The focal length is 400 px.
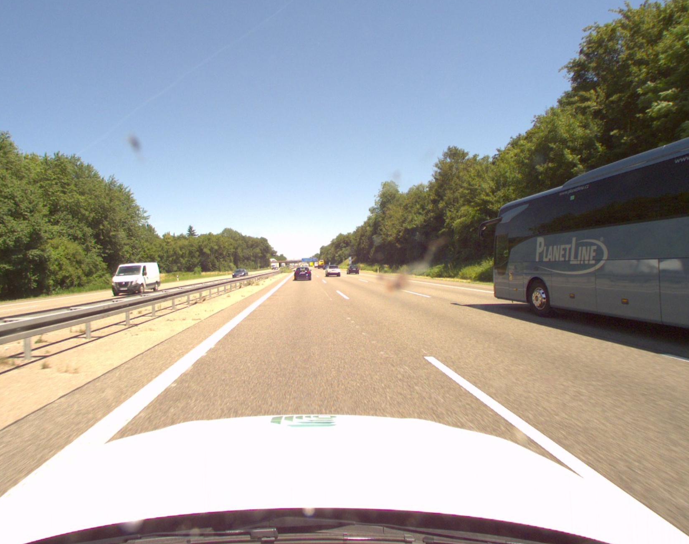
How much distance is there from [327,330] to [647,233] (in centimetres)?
654

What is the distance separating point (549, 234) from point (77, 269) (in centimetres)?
4695

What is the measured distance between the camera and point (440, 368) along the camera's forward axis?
6.23m

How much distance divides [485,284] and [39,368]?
91.3 ft

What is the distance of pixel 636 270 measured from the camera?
861cm

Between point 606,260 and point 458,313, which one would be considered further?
point 458,313

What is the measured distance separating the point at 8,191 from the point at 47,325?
36.7 m

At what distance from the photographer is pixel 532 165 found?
28854 millimetres

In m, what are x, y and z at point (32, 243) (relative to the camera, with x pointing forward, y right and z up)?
(35.32, -29.89, 2.65)

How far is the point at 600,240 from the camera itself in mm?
9545

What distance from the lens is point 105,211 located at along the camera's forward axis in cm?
5299

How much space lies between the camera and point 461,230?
143 feet

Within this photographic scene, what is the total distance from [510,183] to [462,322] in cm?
2362

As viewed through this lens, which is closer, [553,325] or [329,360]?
[329,360]

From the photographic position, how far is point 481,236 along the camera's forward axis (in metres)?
41.6

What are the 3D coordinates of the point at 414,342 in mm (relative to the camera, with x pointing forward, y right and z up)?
(8191, 1303, -1364)

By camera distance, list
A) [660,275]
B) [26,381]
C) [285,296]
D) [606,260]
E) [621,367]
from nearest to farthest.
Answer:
[26,381] → [621,367] → [660,275] → [606,260] → [285,296]

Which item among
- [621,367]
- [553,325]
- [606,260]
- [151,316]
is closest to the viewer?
[621,367]

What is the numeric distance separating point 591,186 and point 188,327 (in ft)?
33.4

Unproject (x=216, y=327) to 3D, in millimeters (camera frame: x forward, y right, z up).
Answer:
(10325, -3407, -1423)

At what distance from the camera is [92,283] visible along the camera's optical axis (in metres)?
47.7

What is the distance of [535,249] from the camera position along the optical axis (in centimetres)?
1192

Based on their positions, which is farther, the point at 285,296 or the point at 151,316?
the point at 285,296
